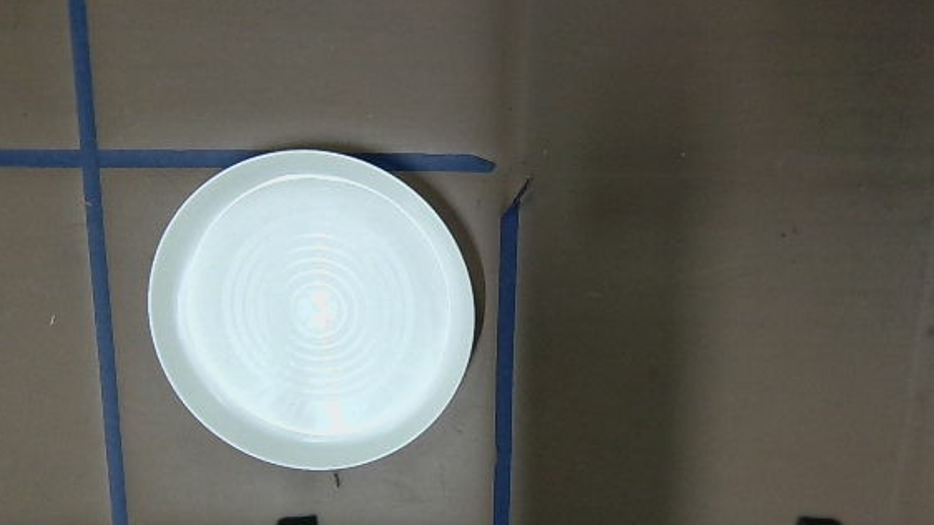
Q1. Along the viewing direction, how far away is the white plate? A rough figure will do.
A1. 44 centimetres

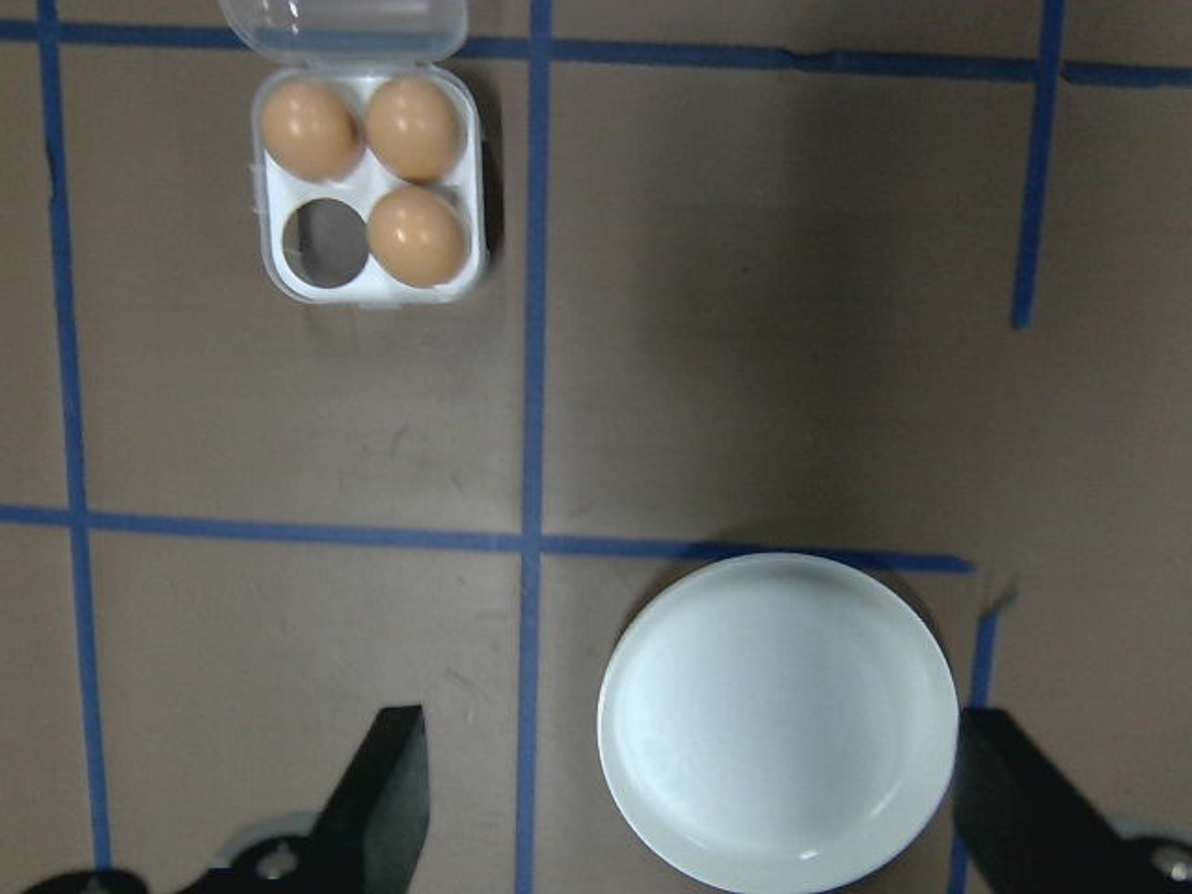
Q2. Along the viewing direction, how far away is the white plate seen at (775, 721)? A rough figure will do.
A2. 46 centimetres

